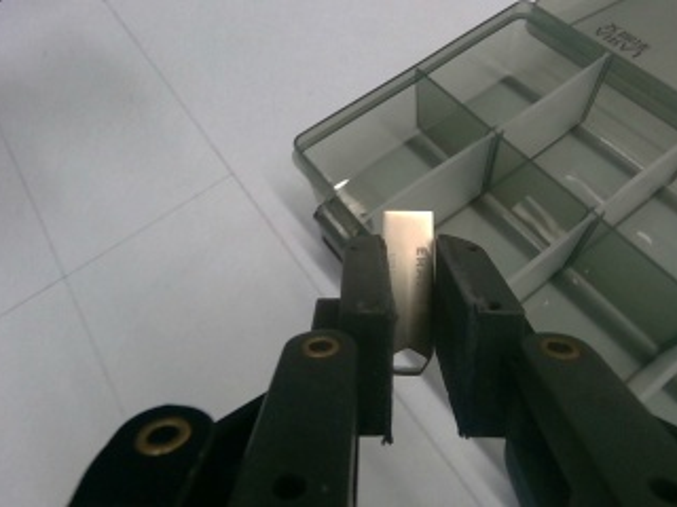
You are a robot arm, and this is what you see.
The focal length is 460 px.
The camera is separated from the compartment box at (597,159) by twenty-one centimetres.
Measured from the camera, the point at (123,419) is nineteen centimetres away.
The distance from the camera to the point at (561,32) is twenty centimetres.
